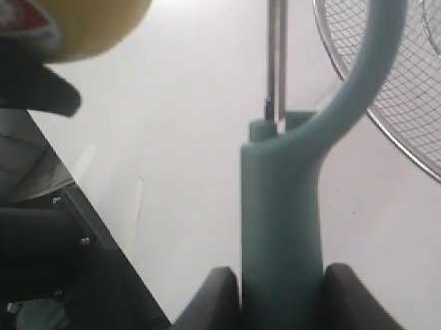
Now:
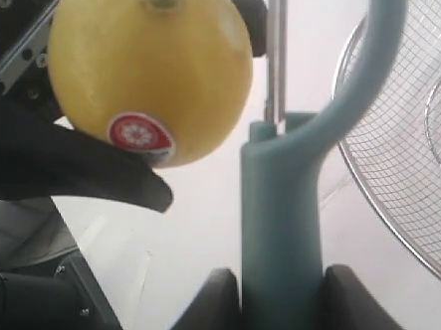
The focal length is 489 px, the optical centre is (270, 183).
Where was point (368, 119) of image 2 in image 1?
[359, 11]
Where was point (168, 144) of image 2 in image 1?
[44, 21]
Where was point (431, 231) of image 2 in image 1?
[429, 130]
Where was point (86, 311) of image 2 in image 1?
[85, 239]
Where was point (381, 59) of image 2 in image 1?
moved
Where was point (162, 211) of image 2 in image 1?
[68, 114]
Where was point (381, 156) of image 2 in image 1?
hidden
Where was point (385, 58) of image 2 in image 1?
moved
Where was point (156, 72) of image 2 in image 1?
out of view
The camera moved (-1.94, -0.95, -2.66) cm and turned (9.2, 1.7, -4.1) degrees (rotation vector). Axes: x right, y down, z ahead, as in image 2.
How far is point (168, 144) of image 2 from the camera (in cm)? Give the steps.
Match in image 1: (44, 21)
Lens distortion: small
Corrected for the turn = (44, 21) rotated by (-9.2, -1.7, 4.1) degrees = (45, 87)
Parallax in x = 45 - 168 = -123 px
Pixels from centre = 45 - 270 = -225 px
Depth = (focal length * move right - pixels from centre * move ahead) / parallax = (489 * (-1.94) - (-225) * (-2.66)) / (-123) = (-948.66 - 598.5) / (-123) = -1547.16 / (-123) = 12.6 cm
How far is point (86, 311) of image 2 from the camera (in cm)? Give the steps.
Match in image 1: (85, 239)
Lens distortion: small
Corrected for the turn = (85, 239) rotated by (-9.2, -1.7, 4.1) degrees = (56, 307)
Parallax in x = 56 - 86 = -30 px
Pixels from centre = 56 - 270 = -214 px
Depth = (focal length * move right - pixels from centre * move ahead) / parallax = (489 * (-1.94) - (-214) * (-2.66)) / (-30) = (-948.66 - 569.24) / (-30) = -1517.9 / (-30) = 50.6 cm
